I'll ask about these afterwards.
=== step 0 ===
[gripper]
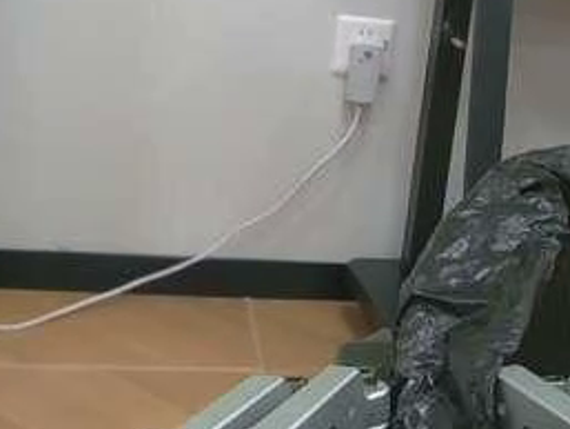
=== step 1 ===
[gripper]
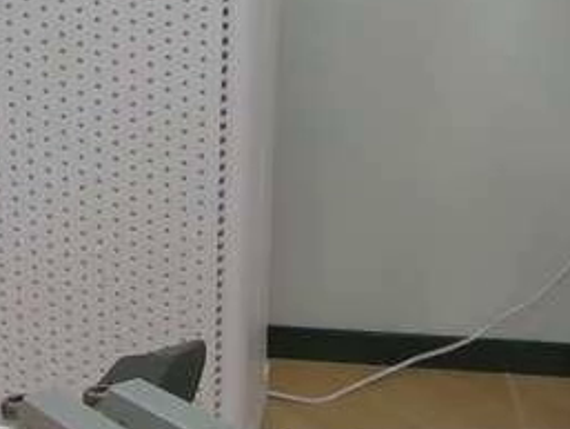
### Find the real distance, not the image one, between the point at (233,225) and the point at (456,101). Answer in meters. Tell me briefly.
Approximately 0.59 m.

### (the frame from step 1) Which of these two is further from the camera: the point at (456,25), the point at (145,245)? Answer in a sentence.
The point at (456,25) lies farther out.

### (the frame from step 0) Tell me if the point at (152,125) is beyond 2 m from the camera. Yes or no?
no

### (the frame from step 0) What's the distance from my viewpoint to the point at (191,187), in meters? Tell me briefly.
Roughly 1.30 m.

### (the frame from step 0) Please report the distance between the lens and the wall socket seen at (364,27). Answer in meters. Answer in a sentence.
Its depth is about 1.25 m.

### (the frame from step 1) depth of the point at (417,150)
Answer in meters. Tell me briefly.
Depth: 1.39 m.

